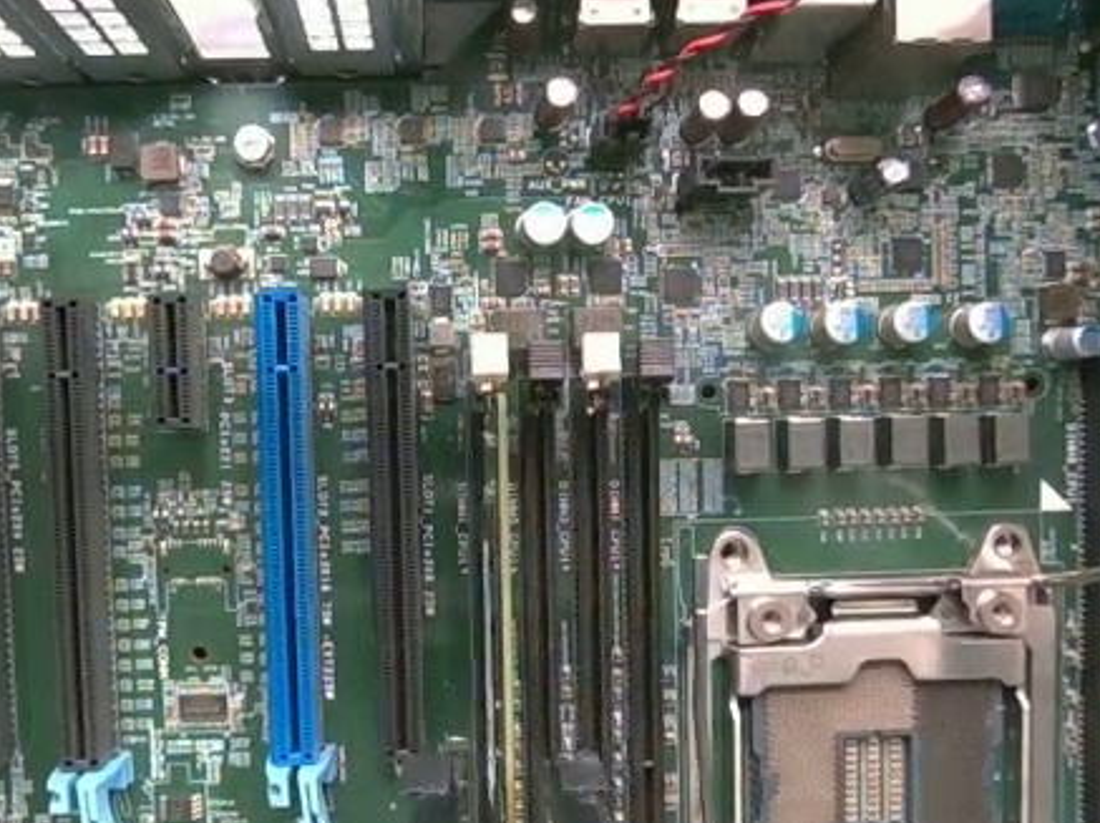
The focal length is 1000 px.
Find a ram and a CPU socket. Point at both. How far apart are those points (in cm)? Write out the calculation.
Ram: at (504, 610), depth ~ 19.5 cm
CPU socket: at (887, 736), depth ~ 20.1 cm
Difference across the image ~ 8.3 cm
Depth difference = 20.1 - 19.5 = 0.6 cm
Distance = sqrt(difference across the image**2 + depth difference**2) = sqrt(8.3**2 + 0.6**2) = 8.3 cm
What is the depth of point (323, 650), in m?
0.20
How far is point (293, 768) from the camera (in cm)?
19.1
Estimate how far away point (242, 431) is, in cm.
19.8
